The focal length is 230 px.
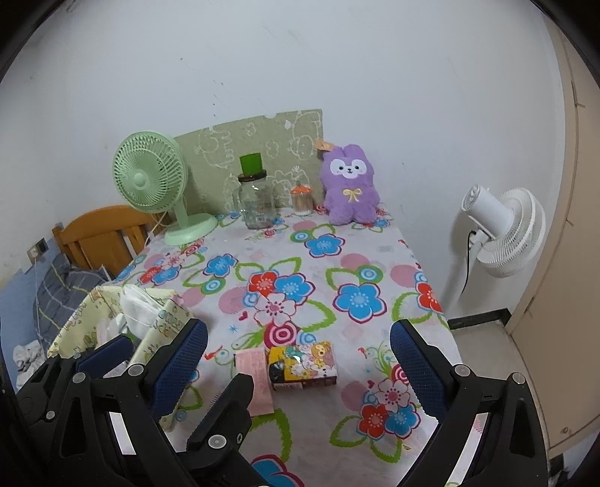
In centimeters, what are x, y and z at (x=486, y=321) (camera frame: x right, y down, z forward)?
(108.7, 37.7, 96.2)

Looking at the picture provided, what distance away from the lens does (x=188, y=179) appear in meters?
0.661

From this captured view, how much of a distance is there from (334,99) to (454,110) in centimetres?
37.4

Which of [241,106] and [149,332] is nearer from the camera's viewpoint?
[149,332]

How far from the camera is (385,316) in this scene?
11.95 inches

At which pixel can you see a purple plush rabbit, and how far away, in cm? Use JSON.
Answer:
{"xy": [351, 187], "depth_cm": 52.0}

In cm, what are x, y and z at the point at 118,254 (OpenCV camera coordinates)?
(-81.0, -1.1, 81.3)

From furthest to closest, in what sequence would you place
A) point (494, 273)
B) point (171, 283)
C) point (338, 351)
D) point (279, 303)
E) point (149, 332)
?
point (494, 273) → point (171, 283) → point (279, 303) → point (338, 351) → point (149, 332)

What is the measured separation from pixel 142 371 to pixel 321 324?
0.878 feet

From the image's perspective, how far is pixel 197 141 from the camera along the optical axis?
592 millimetres

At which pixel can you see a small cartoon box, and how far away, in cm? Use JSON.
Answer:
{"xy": [302, 365], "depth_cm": 23.5}

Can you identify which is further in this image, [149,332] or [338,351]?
[338,351]

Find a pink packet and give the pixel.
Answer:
(255, 375)

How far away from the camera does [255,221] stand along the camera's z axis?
0.562m

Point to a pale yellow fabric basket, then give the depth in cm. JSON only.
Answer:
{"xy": [165, 322], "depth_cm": 21.8}

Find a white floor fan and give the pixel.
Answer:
(503, 232)

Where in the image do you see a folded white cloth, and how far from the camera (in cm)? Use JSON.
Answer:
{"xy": [139, 307], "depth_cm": 23.1}

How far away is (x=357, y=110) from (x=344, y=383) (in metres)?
0.622

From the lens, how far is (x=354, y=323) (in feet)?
0.991

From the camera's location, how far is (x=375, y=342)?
27.1 cm

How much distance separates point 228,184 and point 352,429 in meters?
0.684

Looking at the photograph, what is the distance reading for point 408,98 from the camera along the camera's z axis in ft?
1.564

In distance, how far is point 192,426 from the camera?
191mm
